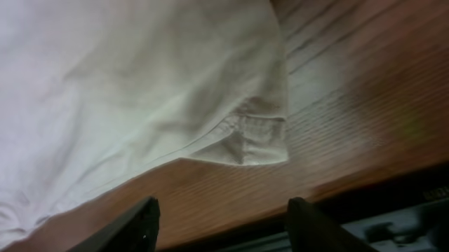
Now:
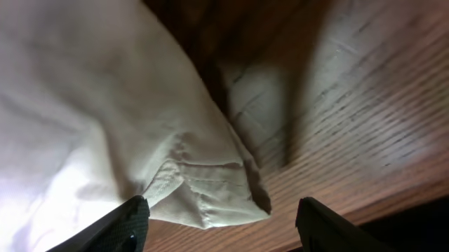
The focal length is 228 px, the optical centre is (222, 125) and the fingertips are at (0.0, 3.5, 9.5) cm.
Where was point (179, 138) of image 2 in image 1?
[247, 99]
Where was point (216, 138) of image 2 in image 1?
[276, 100]
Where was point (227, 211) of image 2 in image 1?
[262, 153]
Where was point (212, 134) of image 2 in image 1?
[274, 97]
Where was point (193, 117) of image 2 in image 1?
[264, 85]
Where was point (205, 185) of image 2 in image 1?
[257, 130]
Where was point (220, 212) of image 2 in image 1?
[257, 153]
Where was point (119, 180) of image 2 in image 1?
[193, 121]
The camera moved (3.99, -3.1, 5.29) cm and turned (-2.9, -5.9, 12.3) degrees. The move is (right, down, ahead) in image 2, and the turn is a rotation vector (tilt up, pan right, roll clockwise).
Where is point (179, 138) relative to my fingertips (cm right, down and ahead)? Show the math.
Same point in image 1: (247, 99)
Lens distortion: small
Corrected for the turn = (247, 99) rotated by (2.9, 5.9, -12.3) degrees = (264, 79)
Parallax in x = 264 - 179 = 85 px
Pixels from centre = 264 - 222 = 42 px
Depth = (focal length * move right - pixels from centre * move ahead) / parallax = (228 * 3.99 - 42 * 5.29) / 85 = (909.72 - 222.18) / 85 = 687.54 / 85 = 8.1 cm
Right of the camera = (x - centre x) * depth / focal length = (179 - 222) * 8.1 / 228 = -1.5 cm
Down from the camera = (y - centre y) * depth / focal length = (138 - 125) * 8.1 / 228 = 0.5 cm
From the fingertips = (right, down, depth) - fingertips = (-1.5, 0.5, 8.1) - (0.0, 3.5, 9.5) = (-1.5, -3.0, -1.4) cm
Would the fingertips close on that exact spot? no
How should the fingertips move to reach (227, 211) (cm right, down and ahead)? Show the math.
Same point in image 1: (262, 153)
Lens distortion: small
Corrected for the turn = (262, 153) rotated by (2.9, 5.9, -12.3) degrees = (290, 130)
Parallax in y = 130 - 211 = -81 px
Pixels from centre = 130 - 125 = 5 px
Depth = (focal length * move down - pixels from centre * move ahead) / parallax = (228 * (-3.1) - 5 * 5.29) / (-81) = (-706.8 - 26.45) / (-81) = -733.25 / (-81) = 9.1 cm
Right of the camera = (x - centre x) * depth / focal length = (227 - 222) * 9.1 / 228 = 0.2 cm
Down from the camera = (y - centre y) * depth / focal length = (211 - 125) * 9.1 / 228 = 3.4 cm
From the fingertips = (right, down, depth) - fingertips = (0.2, 3.4, 9.1) - (0.0, 3.5, 9.5) = (0.2, -0.1, -0.4) cm
Would the fingertips close on that exact spot? yes
